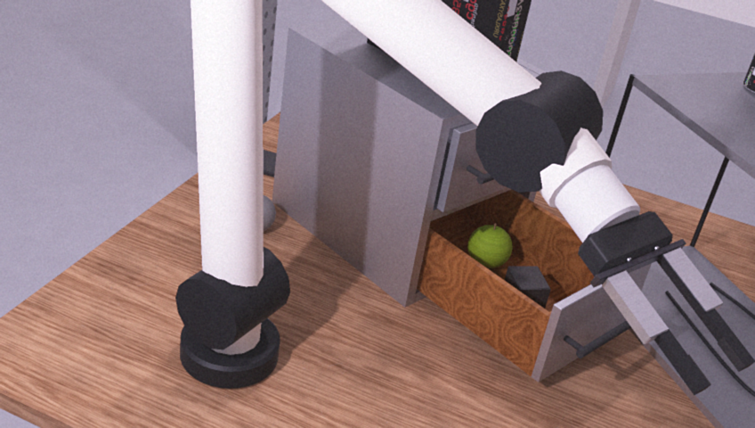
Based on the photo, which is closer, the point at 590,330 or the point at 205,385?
the point at 205,385

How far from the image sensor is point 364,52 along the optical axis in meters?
1.26

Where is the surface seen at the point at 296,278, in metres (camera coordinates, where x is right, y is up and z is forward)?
(-0.114, -0.092, 1.292)

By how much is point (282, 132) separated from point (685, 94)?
0.58 meters

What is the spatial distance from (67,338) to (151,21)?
122.26 inches

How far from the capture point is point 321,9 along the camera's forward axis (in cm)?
443.2

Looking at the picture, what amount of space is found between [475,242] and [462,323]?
0.466 feet

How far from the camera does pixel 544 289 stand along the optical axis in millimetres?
1254

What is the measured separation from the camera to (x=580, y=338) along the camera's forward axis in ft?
3.86

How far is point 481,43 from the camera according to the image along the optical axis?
2.818 ft

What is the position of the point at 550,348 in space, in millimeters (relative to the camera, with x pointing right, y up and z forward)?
(214, -166, 1125)

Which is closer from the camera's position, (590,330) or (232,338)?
(232,338)

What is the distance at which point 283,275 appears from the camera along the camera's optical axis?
1.09 metres

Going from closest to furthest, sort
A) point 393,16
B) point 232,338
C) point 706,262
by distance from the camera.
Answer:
point 393,16
point 232,338
point 706,262

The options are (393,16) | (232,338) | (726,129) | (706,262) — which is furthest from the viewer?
(706,262)

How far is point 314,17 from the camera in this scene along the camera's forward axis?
4.33 m

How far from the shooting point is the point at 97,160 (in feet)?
9.75

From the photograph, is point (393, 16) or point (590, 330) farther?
point (590, 330)

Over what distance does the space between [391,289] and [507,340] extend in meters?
0.19

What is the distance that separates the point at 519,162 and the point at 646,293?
1.942ft

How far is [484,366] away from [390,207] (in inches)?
9.71

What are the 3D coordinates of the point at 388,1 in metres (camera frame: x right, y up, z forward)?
(0.010, 0.196, 0.839)

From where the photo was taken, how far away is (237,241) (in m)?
1.01
